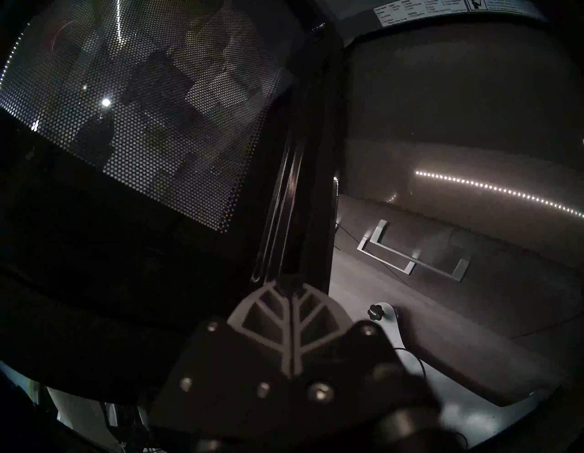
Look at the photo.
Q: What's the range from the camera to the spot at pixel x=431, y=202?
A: Somewhere near 13.8 centimetres.
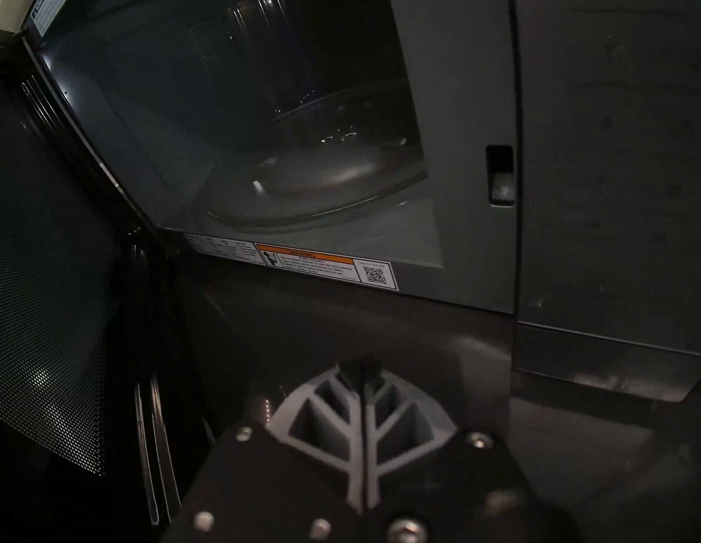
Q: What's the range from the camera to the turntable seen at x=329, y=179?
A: Somewhere near 30.3 centimetres.
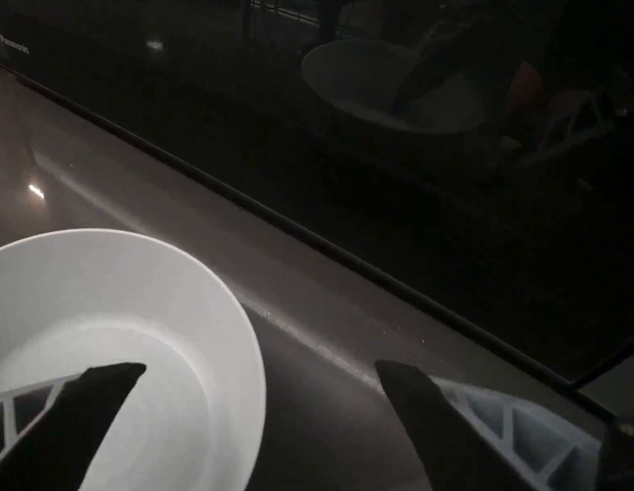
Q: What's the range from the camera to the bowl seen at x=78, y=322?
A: Somewhere near 14.8 centimetres.
